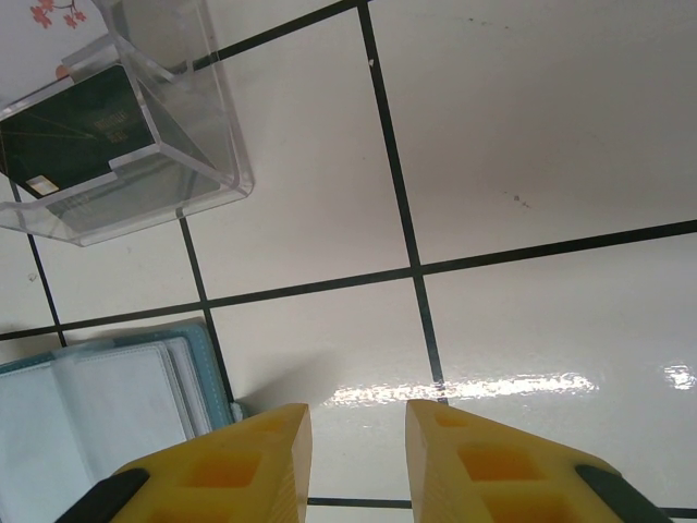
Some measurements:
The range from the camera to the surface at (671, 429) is 14.6cm.
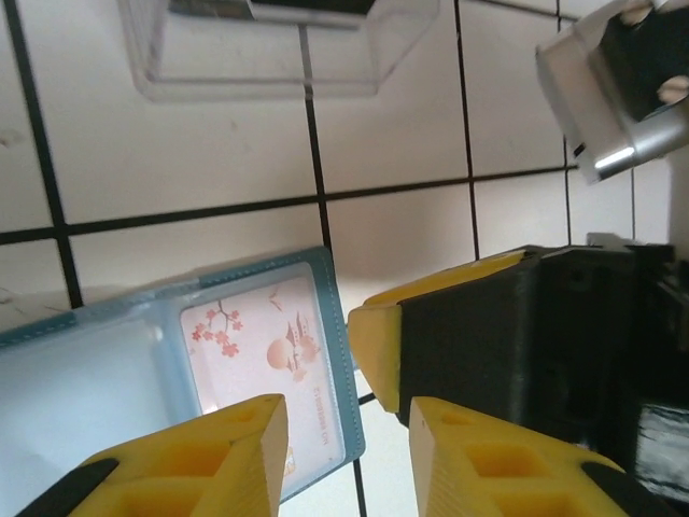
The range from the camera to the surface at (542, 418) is 10.8cm.
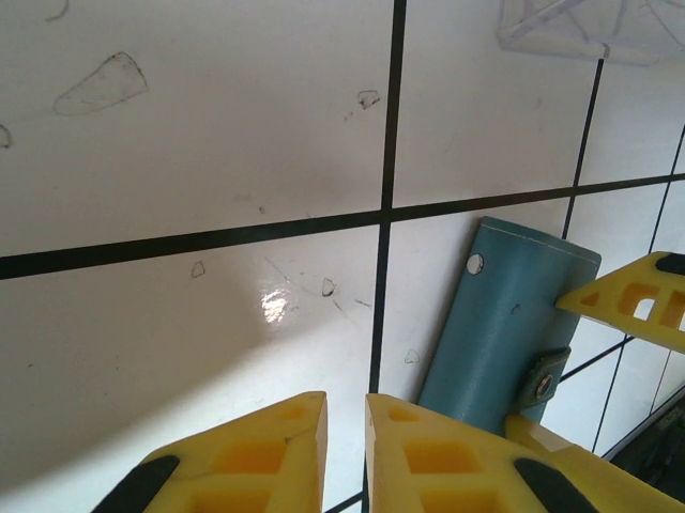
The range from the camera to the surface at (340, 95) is 9.8cm.
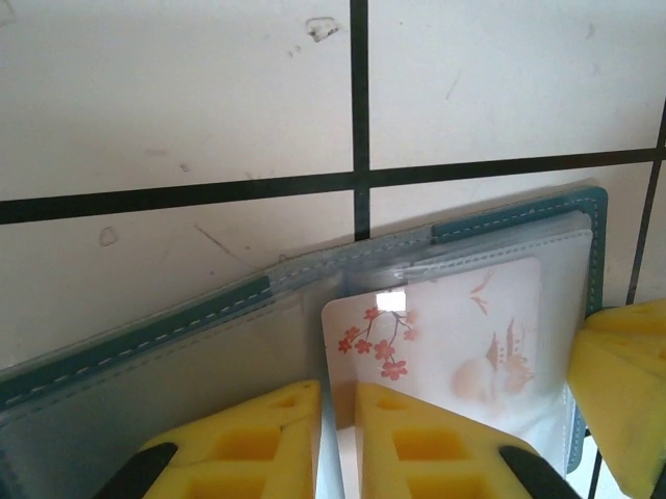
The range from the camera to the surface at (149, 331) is 8.1cm.
